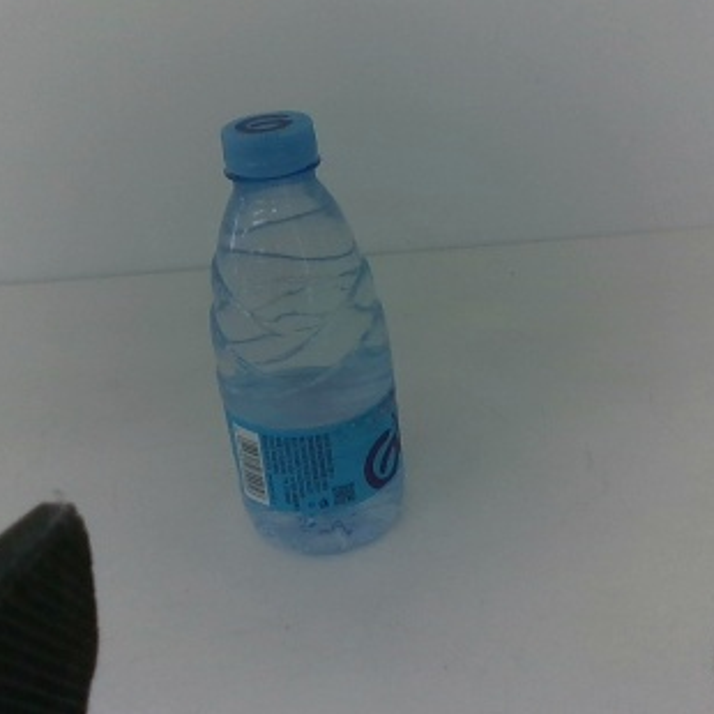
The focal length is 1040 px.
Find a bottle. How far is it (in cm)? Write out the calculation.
Location: (300, 342)
Opposite edges: (214, 348), (382, 318)
Span in pixels = √((382 - 214)² + (348 - 318)²) = 171 px
Real span ≈ 6.1 cm
Depth = focal length · real span / span in pixels = 1040 · 6.1 / 171 = 37.1 cm
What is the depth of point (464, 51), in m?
0.593
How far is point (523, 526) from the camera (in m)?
0.398
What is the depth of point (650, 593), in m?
0.358
